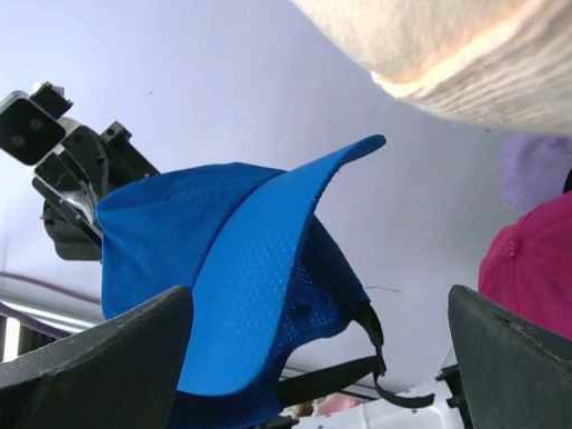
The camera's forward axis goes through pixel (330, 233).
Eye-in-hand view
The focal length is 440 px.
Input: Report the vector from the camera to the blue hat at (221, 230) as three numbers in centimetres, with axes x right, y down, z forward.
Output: [-6.0, -0.2, 23.9]
